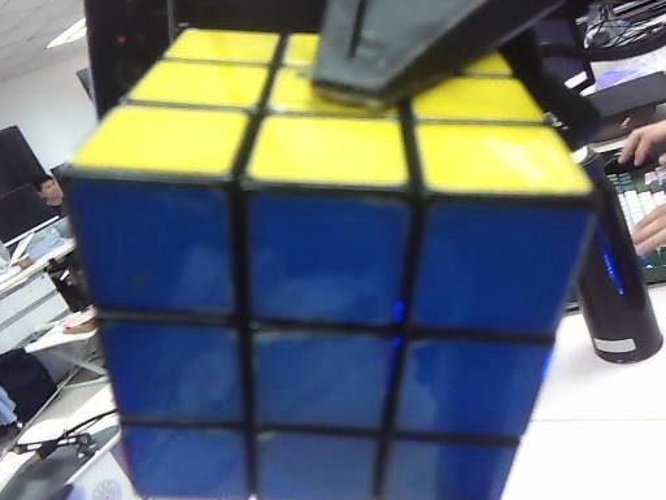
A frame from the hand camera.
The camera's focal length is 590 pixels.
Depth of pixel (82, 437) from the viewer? 0.940 m.
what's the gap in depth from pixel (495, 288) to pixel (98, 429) 0.933 m.
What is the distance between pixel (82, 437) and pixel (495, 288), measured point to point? 1.014 m.
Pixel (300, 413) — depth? 0.079 m.
